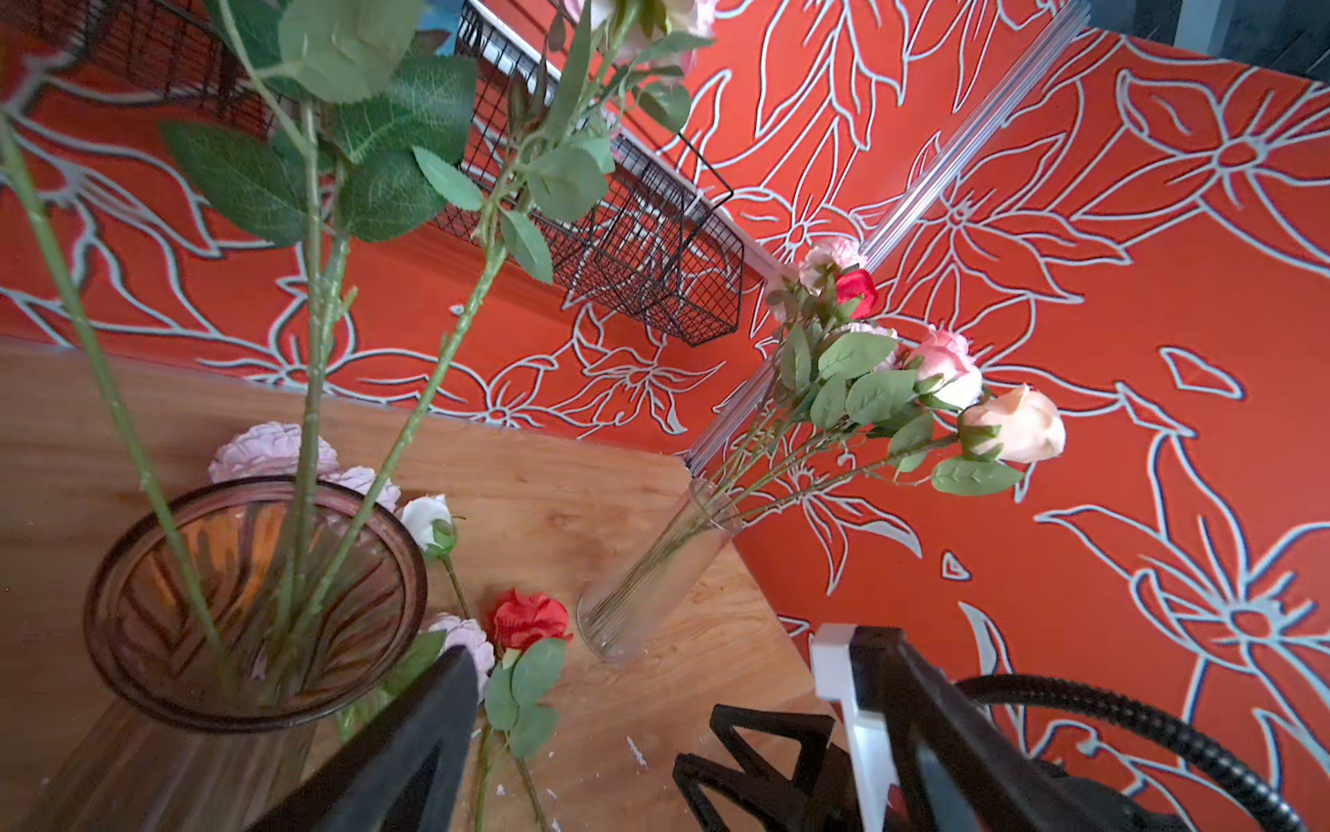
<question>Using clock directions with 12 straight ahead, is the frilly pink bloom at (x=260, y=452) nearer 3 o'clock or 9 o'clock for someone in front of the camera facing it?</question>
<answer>3 o'clock</answer>
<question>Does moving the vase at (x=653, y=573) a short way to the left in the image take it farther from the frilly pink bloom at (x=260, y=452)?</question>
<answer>no</answer>
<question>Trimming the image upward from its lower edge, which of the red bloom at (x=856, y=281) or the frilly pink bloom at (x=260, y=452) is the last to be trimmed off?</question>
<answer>the red bloom</answer>
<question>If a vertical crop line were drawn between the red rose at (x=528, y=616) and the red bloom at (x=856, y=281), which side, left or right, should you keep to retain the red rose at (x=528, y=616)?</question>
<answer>left</answer>
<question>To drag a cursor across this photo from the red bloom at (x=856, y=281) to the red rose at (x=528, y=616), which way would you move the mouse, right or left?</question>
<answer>left</answer>
